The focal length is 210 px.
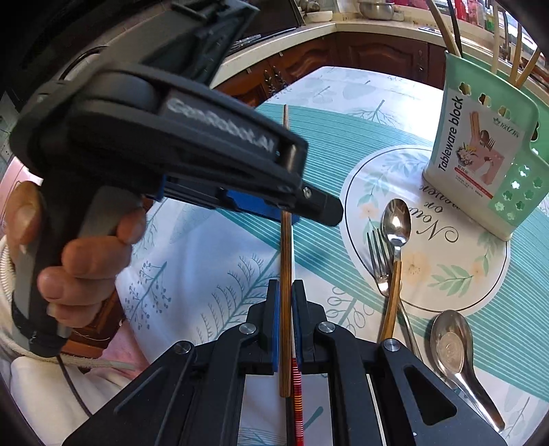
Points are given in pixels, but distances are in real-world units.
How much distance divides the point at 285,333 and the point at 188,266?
0.145 m

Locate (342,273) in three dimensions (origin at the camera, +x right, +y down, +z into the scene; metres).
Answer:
(0.050, 0.032, 0.167)

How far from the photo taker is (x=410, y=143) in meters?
0.212

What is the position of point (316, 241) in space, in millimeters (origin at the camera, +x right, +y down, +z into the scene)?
(31, 5, 187)

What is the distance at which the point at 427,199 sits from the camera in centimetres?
17.3

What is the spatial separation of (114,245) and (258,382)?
0.146 m

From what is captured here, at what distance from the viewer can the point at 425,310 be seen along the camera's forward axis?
0.430 ft

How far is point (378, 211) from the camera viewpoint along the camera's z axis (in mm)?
183

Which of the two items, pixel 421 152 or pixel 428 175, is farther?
pixel 421 152

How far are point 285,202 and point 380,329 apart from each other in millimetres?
121

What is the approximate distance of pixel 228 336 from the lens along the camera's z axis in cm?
7.3

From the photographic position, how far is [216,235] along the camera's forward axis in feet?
0.728

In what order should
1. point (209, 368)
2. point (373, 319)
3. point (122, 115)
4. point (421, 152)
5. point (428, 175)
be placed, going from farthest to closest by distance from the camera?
point (421, 152) > point (428, 175) > point (373, 319) > point (209, 368) > point (122, 115)

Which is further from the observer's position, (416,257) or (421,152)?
(421,152)

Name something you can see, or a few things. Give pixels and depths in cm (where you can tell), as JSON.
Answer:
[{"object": "red-banded stick", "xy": [297, 388], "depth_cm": 12.4}, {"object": "green utensil holder", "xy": [480, 154]}, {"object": "fork", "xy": [379, 261], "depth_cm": 16.2}, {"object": "soup spoon", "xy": [453, 343]}, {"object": "white printed circle", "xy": [446, 274], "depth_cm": 13.7}]

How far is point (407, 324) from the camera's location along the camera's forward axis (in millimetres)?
128

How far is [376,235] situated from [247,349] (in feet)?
0.483

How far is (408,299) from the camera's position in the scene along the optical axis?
140 millimetres
